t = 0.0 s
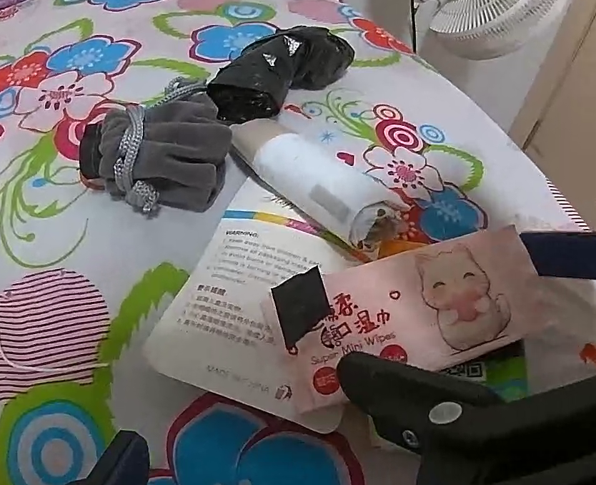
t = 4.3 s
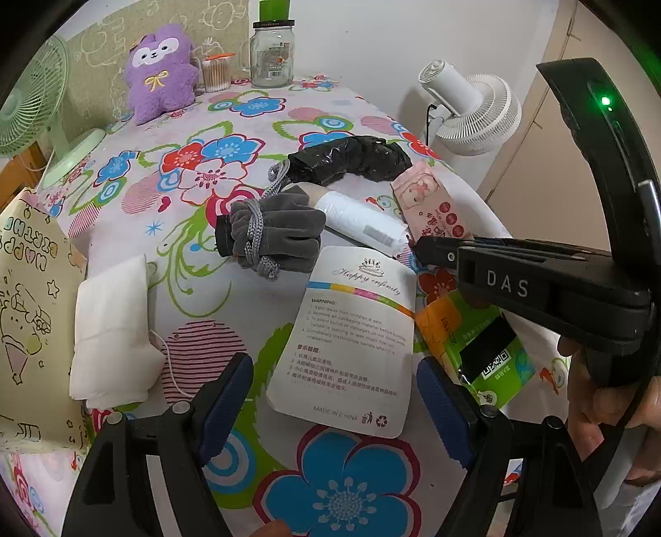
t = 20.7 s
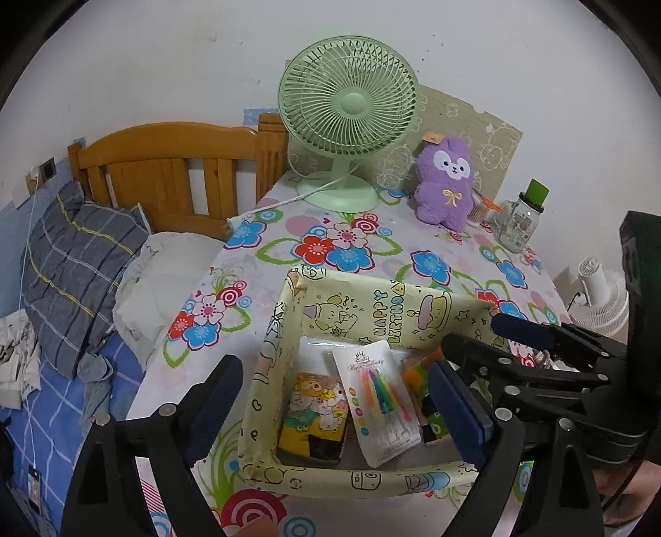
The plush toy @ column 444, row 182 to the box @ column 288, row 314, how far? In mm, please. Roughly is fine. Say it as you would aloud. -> Four hundred fifty-one millimetres
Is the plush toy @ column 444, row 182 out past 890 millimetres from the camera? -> No
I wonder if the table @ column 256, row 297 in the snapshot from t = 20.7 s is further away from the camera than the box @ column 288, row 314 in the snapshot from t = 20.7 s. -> Yes
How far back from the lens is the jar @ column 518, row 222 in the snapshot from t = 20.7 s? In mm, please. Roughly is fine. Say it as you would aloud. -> Four hundred sixty millimetres
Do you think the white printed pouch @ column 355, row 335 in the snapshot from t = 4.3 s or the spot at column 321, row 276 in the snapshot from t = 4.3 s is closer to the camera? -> The white printed pouch @ column 355, row 335 in the snapshot from t = 4.3 s
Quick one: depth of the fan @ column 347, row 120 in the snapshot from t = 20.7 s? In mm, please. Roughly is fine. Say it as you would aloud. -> Three hundred nine millimetres
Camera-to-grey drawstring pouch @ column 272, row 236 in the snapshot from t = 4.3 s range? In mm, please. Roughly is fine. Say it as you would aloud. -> One hundred thirty millimetres
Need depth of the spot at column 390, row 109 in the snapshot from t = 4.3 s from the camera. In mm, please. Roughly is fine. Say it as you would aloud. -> Six hundred forty-nine millimetres
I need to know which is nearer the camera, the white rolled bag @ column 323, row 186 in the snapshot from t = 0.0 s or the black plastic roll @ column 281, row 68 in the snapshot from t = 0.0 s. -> The white rolled bag
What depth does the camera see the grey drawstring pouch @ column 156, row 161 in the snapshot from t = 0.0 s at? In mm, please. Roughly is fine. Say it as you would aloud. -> One hundred sixty-four millimetres
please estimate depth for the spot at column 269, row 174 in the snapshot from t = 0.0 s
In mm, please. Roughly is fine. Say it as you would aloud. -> One hundred eighty-two millimetres
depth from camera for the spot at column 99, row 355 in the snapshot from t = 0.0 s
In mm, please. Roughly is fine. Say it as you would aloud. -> One hundred forty-two millimetres
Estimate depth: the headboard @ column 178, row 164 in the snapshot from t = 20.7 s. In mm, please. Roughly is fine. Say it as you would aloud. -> Five hundred sixty-five millimetres
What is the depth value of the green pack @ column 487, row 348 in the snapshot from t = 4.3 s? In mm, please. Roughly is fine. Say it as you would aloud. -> One hundred sixteen millimetres
